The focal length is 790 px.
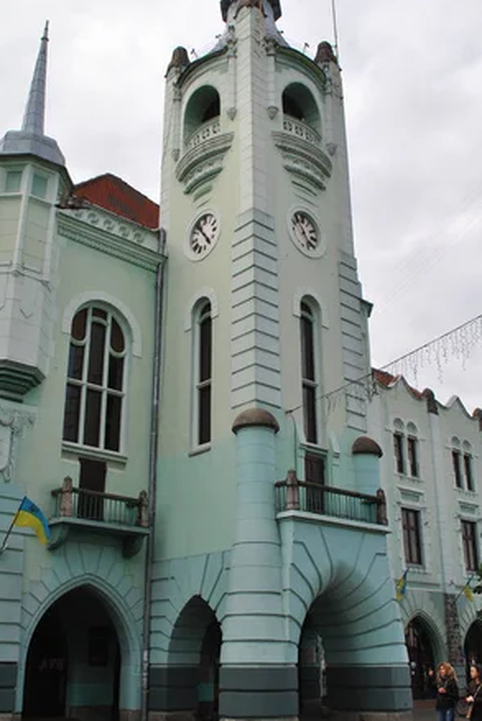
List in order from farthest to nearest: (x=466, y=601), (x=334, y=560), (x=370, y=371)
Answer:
(x=466, y=601)
(x=370, y=371)
(x=334, y=560)

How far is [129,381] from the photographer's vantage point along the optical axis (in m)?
24.1

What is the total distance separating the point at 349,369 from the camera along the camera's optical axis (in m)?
24.8

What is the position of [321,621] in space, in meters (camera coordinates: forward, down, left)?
(21.87, 7.18, -2.22)

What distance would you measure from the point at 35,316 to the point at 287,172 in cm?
949

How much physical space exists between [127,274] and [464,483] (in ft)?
71.9

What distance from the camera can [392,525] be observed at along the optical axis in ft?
111

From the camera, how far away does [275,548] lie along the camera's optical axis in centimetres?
1929

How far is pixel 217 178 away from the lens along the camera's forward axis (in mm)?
25467

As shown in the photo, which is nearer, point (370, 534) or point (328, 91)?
point (370, 534)

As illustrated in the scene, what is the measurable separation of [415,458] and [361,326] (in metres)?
13.3

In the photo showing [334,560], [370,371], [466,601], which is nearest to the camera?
[334,560]

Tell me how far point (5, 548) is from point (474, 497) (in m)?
26.3

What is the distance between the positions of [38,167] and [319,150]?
939cm

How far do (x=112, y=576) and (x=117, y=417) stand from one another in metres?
4.71

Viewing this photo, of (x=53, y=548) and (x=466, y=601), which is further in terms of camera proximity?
(x=466, y=601)

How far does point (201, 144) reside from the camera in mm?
25919

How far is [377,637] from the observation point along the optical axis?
20.9m

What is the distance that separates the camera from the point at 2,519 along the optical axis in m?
19.6

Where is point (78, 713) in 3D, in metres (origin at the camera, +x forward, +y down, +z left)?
(23.30, 10.36, 4.78)

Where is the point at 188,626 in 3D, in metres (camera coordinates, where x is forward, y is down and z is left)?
(21.57, 7.22, 1.43)

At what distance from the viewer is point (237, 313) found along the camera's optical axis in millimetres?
22628
